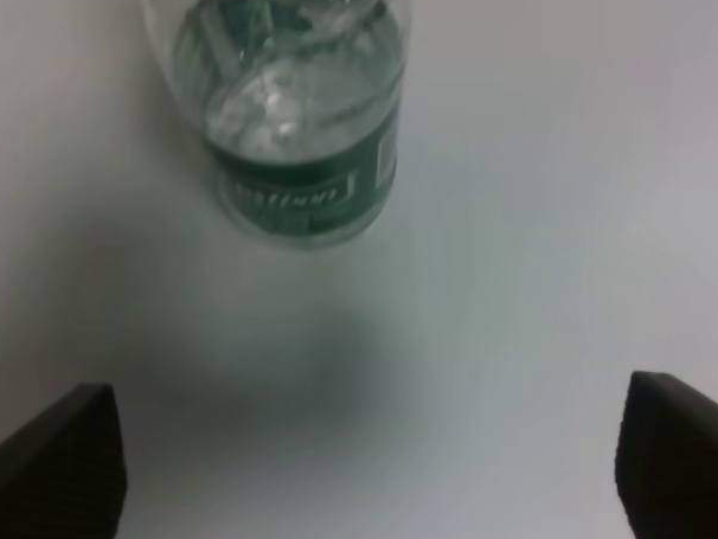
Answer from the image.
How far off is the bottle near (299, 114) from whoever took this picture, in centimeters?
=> Roughly 16.1cm.
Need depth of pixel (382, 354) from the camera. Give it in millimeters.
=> It's about 240mm away.
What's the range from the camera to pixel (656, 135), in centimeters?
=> Somewhere near 26.7cm.
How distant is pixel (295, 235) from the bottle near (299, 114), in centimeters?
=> That's roughly 6.8cm.
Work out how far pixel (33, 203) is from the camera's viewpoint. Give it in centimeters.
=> I'd say 25.7cm.
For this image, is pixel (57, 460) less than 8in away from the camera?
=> yes
